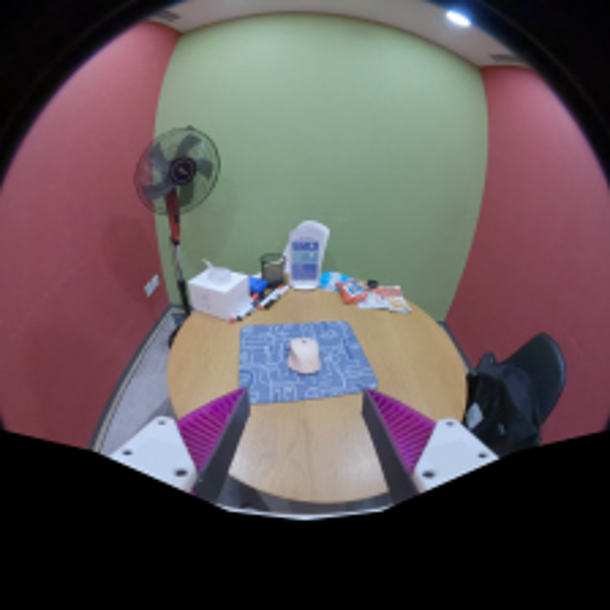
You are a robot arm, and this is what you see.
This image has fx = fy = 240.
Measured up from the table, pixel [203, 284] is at 4 inches.
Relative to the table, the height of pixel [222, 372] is 0 inches.
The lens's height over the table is 16 inches.
